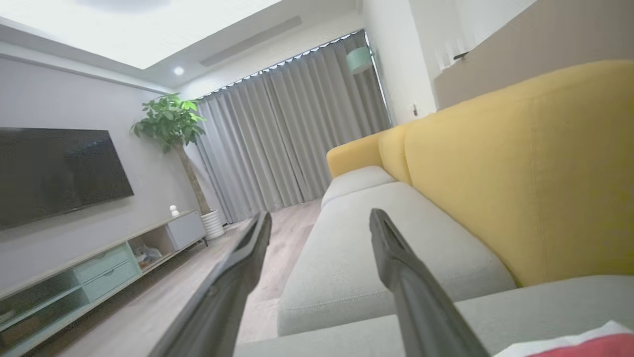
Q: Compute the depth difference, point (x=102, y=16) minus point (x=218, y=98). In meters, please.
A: -1.66 m
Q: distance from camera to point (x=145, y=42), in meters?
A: 2.50 m
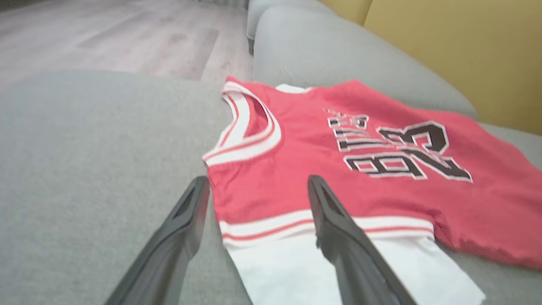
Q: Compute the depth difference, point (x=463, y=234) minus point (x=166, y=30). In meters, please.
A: -1.66 m
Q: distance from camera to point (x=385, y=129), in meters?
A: 0.33 m
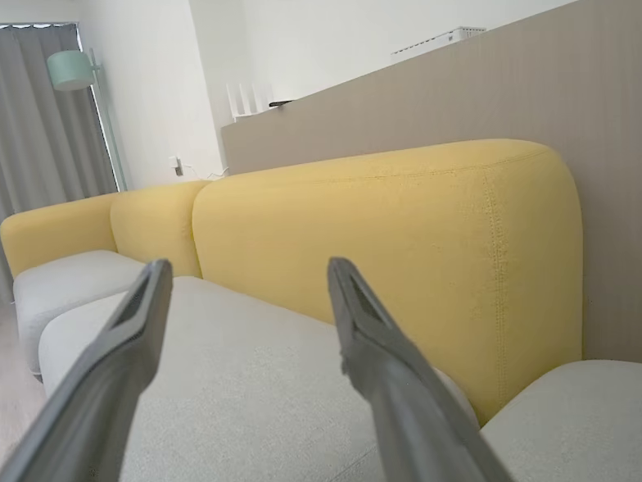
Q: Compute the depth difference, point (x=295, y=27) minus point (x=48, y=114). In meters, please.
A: -1.15 m
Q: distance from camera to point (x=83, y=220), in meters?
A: 2.23 m
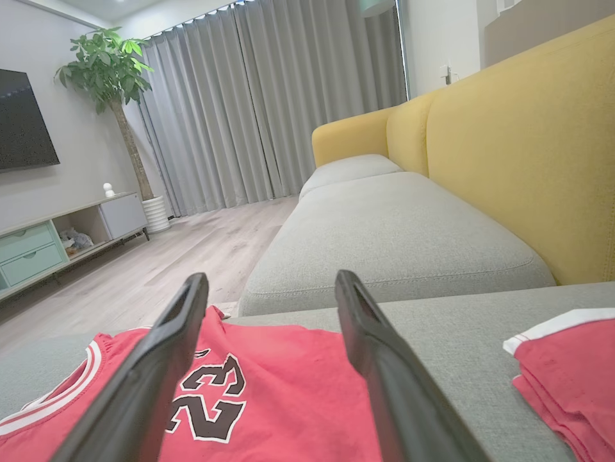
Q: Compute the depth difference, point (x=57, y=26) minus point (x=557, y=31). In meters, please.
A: 1.64 m
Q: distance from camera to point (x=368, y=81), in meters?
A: 3.37 m
